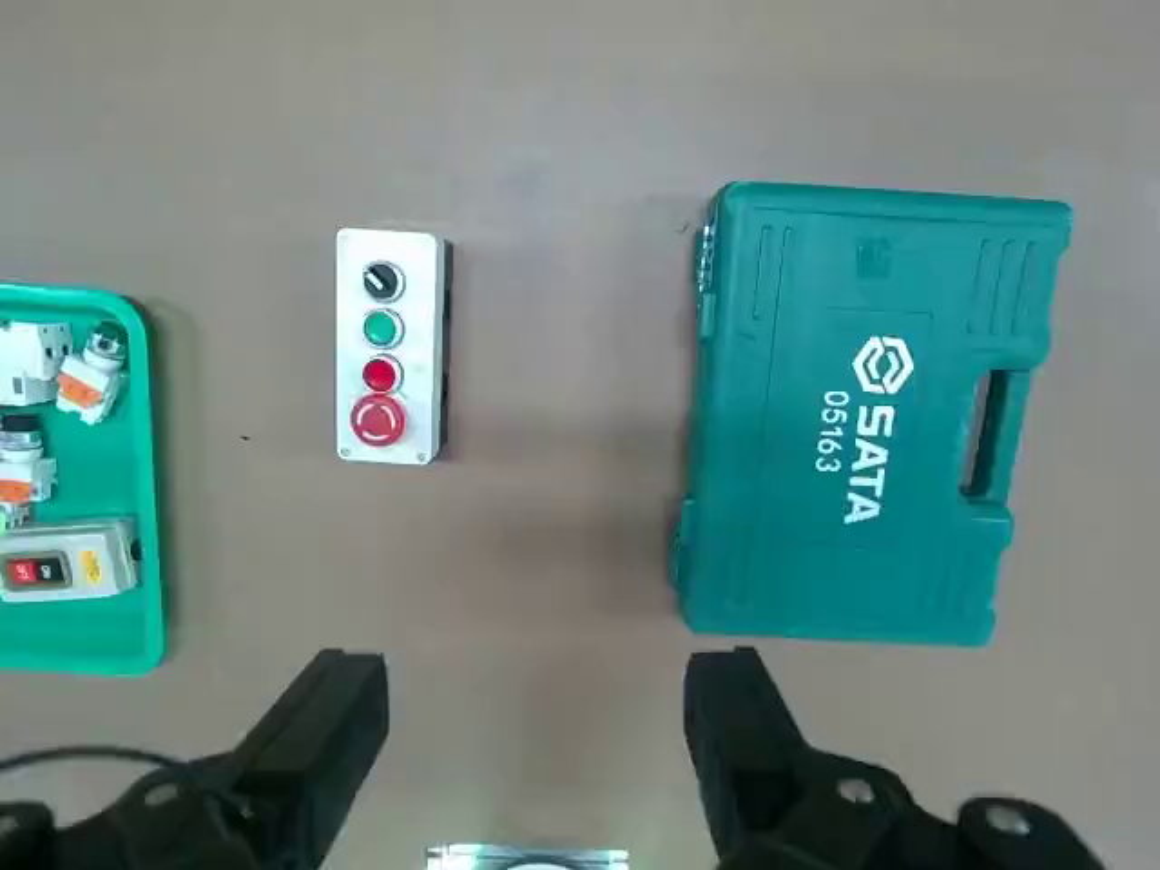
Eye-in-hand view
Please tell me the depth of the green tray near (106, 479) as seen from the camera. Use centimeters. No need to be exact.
It's roughly 60 cm from the lens.
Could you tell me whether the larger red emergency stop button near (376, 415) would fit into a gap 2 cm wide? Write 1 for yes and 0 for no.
0
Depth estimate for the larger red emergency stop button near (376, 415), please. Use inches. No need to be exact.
I'd estimate 20 in.
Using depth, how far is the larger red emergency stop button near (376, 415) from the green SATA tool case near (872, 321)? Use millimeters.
approx 364 mm
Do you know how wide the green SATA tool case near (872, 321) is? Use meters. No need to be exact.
I'd estimate 0.25 m.
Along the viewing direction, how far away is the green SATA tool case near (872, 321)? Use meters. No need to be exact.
About 0.50 m.
